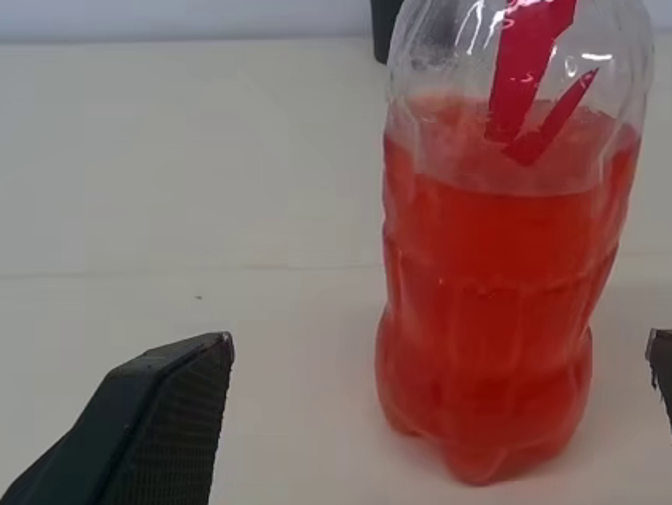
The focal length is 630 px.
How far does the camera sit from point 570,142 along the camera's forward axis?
0.120 m

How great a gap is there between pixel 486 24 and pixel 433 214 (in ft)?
0.131

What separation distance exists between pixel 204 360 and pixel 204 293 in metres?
0.167

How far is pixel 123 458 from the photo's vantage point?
0.212ft

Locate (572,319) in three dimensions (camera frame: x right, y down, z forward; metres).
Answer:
(0.057, 0.016, 0.147)

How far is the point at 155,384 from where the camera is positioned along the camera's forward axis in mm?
77

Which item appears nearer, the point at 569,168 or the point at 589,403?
the point at 569,168

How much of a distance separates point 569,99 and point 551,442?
9.8 cm

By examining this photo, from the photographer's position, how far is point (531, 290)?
0.137m

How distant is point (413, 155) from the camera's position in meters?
0.136

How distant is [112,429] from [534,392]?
0.377ft

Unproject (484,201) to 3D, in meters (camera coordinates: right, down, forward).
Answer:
(0.031, -0.010, 0.129)

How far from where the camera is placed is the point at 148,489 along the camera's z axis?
69 mm

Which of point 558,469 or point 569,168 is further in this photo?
point 558,469

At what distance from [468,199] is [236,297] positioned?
14.2cm

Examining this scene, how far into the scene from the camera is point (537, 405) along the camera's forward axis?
156 mm

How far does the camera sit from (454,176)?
130 millimetres

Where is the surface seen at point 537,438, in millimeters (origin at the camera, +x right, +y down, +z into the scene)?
(54, 50, 162)

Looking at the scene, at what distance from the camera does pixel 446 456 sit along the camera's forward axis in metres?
0.173
